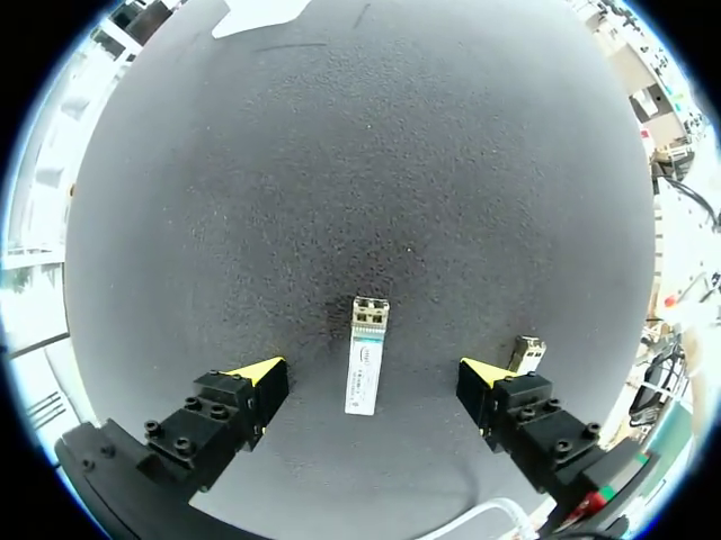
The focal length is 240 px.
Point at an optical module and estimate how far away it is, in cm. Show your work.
Pixel: (366, 358)
Opposite edges: (349, 354), (380, 358)
Apparent size = √((380 - 349)² + (358 - 354)²) = 31 px
True size ≈ 1.3 cm
Depth = focal length · true size / apparent size = 240 · 1.3 / 31 = 10.1 cm
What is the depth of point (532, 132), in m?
0.097
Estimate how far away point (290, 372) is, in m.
0.105
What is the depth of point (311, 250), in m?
0.101
